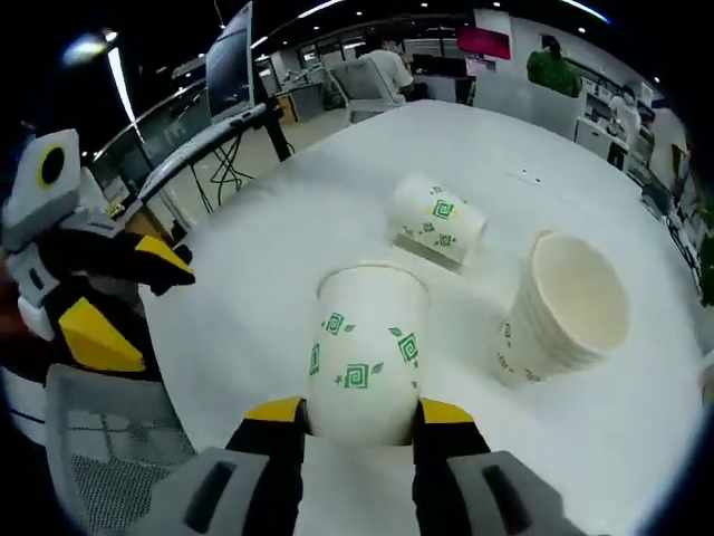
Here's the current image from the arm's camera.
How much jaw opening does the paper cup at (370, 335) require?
Approximately 0.051 m.
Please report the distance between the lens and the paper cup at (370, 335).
Approximately 0.096 m.
